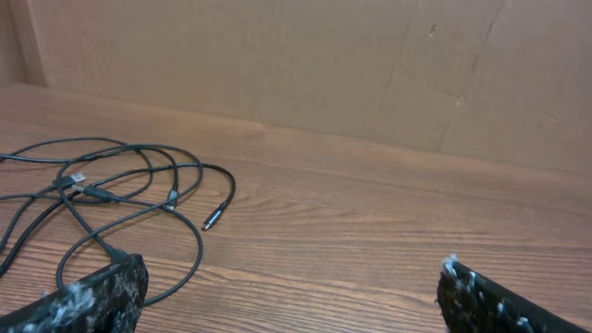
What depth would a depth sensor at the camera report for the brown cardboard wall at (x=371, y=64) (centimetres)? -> Approximately 56.1 cm
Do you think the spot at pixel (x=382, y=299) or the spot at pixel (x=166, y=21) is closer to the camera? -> The spot at pixel (x=382, y=299)
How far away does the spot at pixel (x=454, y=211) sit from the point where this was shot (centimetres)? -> Approximately 44.9 cm
